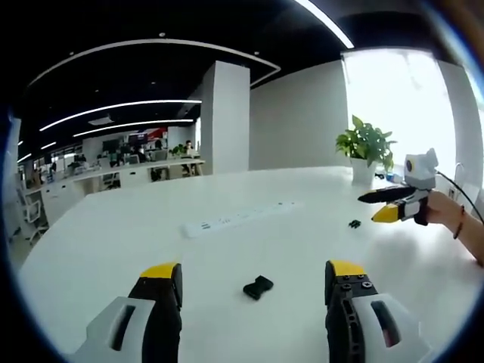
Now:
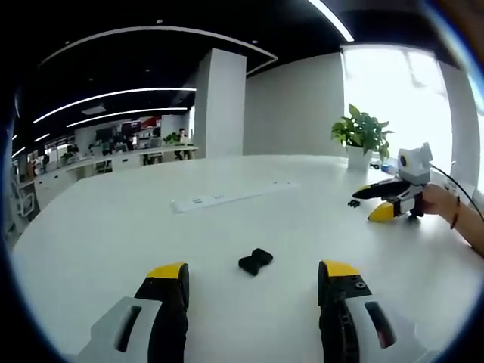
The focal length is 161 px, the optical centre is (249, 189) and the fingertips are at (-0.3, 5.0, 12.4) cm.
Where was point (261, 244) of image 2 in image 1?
[264, 272]
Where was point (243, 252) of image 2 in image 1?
[247, 278]
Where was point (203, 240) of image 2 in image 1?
[211, 266]
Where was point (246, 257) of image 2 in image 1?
[249, 284]
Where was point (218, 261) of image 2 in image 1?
[225, 287]
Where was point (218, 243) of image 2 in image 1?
[224, 269]
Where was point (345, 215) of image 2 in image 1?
[349, 233]
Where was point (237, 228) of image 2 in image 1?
[241, 255]
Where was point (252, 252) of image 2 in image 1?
[256, 279]
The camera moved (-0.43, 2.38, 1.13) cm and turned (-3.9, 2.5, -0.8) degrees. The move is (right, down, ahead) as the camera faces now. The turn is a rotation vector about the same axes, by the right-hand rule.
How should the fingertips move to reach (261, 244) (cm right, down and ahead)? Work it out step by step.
Match in image 1: (264, 272)
Lens distortion: too large to triangulate
Depth by eye ≈ 16.6 cm
Right of the camera ≈ 1.3 cm
Down from the camera ≈ 6.0 cm
From the fingertips = (right, down, depth) - fingertips = (1.3, 6.0, 16.6) - (-0.3, 5.0, 12.4) = (1.6, 1.0, 4.2) cm
Would closing now pinch that exact spot? no
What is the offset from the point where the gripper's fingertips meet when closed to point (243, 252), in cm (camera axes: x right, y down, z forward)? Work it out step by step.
Match in image 1: (247, 278)
Lens distortion: too large to triangulate
Depth by eye ≈ 15.4 cm
Right of the camera ≈ -0.5 cm
Down from the camera ≈ 6.3 cm
From the fingertips = (right, down, depth) - fingertips = (-0.5, 6.3, 15.4) - (-0.3, 5.0, 12.4) = (-0.2, 1.3, 3.0) cm
Would closing now pinch that exact spot? no
